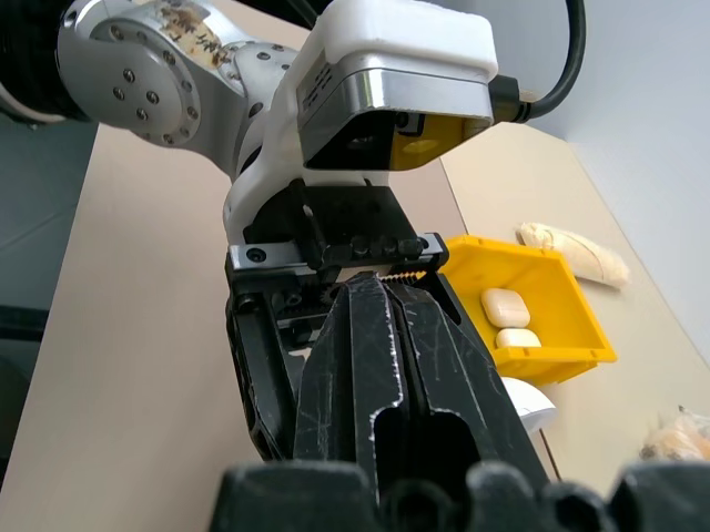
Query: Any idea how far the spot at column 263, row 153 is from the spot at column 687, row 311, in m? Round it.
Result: Just about 0.70 m.
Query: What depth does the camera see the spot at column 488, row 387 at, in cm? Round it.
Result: Roughly 6 cm.
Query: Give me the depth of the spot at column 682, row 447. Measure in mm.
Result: I'd estimate 405 mm.
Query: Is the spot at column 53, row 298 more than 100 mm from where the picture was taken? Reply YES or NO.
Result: YES
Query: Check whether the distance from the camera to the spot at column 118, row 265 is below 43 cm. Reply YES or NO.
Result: YES
